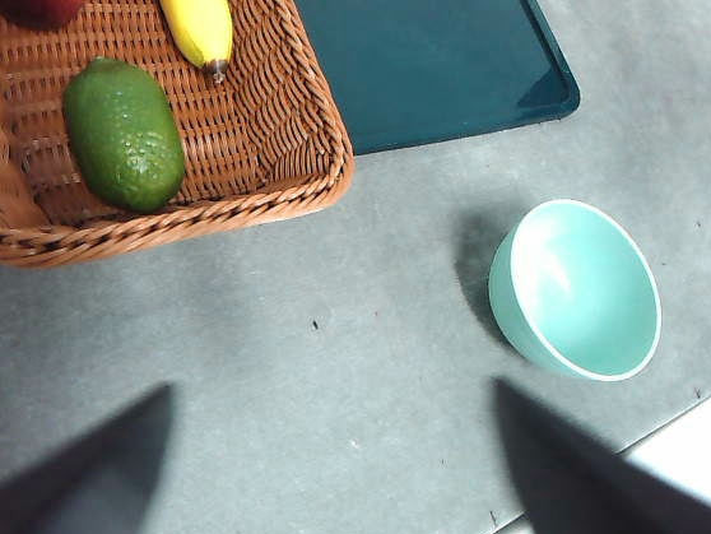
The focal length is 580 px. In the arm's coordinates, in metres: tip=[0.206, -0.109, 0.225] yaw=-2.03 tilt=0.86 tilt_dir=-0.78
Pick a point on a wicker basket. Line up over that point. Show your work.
Wicker basket: pixel (175, 223)
Spot straight below the gripper: (201, 475)
Gap right in the picture ≈ -0.033 m
Gap up in the picture ≈ 0.105 m
Picture right, in the arm's axes = (cos(yaw), sin(yaw)) = (cos(-2.03), sin(-2.03)) = (-0.443, -0.896)
Picture up, in the arm's axes = (-sin(yaw), cos(yaw)) = (0.896, -0.443)
Move = gap right · picture right + gap up · picture up = -0.033 · (-0.443, -0.896) + 0.105 · (0.896, -0.443) = (0.109, -0.017) m
Goal = tip + move = (0.206, -0.109) + (0.109, -0.017) = (0.315, -0.126) m
Length of the move = √(0.109² + (-0.017)²) = 0.110 m
Already lined up (within 0.02 m)? 0.110 ≥ 0.02, so no
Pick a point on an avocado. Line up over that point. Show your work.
Avocado: pixel (124, 134)
Spot straight below the gripper: (201, 475)
Gap right in the picture ≈ -0.062 m
Gap up in the picture ≈ 0.145 m
Picture right, in the arm's axes = (cos(yaw), sin(yaw)) = (cos(-2.03), sin(-2.03)) = (-0.443, -0.896)
Picture up, in the arm's axes = (-sin(yaw), cos(yaw)) = (0.896, -0.443)
Move = gap right · picture right + gap up · picture up = -0.062 · (-0.443, -0.896) + 0.145 · (0.896, -0.443) = (0.157, -0.009) m
Goal = tip + move = (0.206, -0.109) + (0.157, -0.009) = (0.363, -0.118) m
Length of the move = √(0.157² + (-0.009)²) = 0.157 m
Already lined up (within 0.02 m)? 0.157 ≥ 0.02, so no
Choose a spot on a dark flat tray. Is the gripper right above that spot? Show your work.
Dark flat tray: pixel (430, 51)
Spot straight below the gripper: (201, 475)
Gap right in the picture ≈ 0.147 m
Gap up in the picture ≈ 0.320 m
Picture right, in the arm's axes = (cos(yaw), sin(yaw)) = (cos(-2.03), sin(-2.03)) = (-0.443, -0.896)
Picture up, in the arm's axes = (-sin(yaw), cos(yaw)) = (0.896, -0.443)
Move = gap right · picture right + gap up · picture up = 0.147 · (-0.443, -0.896) + 0.320 · (0.896, -0.443) = (0.222, -0.273) m
Goal = tip + move = (0.206, -0.109) + (0.222, -0.273) = (0.428, -0.382) m
Length of the move = √(0.222² + (-0.273)²) = 0.352 m
Lined up (within 0.02 m)? 0.352 ≥ 0.02, so no
